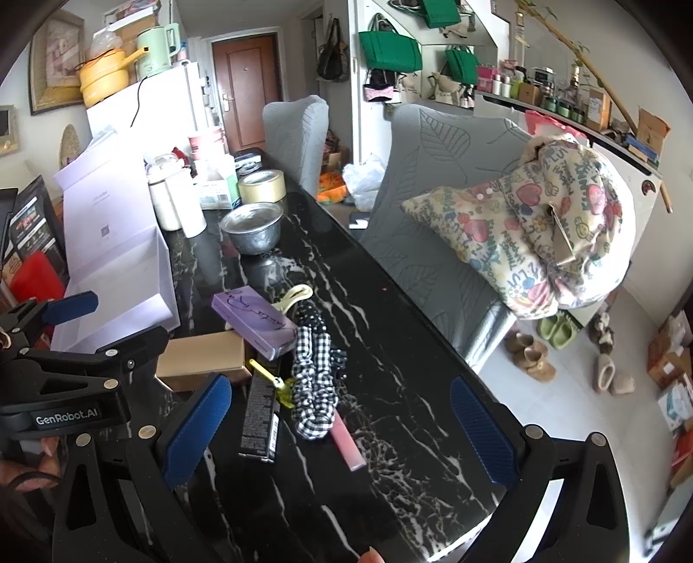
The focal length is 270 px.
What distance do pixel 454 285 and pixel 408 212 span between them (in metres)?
0.142

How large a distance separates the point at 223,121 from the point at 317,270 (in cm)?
380.5

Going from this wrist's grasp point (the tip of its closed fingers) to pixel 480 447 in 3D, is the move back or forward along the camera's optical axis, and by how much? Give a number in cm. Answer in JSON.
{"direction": "back", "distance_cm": 5.7}

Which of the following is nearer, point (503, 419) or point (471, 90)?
point (503, 419)

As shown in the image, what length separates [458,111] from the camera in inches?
60.85

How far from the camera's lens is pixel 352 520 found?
0.153 meters

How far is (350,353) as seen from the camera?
268 mm

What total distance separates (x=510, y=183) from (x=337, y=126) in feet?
7.394

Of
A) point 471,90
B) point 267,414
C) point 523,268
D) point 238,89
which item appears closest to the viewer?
point 267,414

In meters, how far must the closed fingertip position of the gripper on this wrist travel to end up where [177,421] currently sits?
0.082

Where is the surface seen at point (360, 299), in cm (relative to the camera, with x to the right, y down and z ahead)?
(2.4, 0.4, 32.0)

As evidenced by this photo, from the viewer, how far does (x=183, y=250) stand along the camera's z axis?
1.386 feet

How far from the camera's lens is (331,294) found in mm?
329

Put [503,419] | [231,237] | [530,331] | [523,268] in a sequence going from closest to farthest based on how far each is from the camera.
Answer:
[503,419]
[523,268]
[231,237]
[530,331]

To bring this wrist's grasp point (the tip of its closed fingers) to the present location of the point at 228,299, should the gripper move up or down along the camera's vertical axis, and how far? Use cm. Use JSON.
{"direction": "up", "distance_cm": 3.3}

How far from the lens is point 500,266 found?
11.30 inches

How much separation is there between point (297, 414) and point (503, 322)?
1.075 ft

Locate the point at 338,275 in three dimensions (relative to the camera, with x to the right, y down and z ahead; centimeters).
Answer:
(-0.4, -2.7, 35.3)

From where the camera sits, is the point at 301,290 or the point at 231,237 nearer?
the point at 301,290

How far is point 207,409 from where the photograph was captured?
84mm

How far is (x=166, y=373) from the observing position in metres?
0.211

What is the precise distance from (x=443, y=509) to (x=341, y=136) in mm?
2469

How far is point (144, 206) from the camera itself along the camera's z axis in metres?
0.379

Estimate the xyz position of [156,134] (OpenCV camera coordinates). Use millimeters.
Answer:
(-724, -633, 715)

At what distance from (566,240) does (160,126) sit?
1228 millimetres

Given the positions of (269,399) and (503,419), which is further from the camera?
(269,399)

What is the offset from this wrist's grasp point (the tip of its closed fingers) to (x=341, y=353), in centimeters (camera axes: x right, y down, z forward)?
(0.0, 1.6, 11.2)
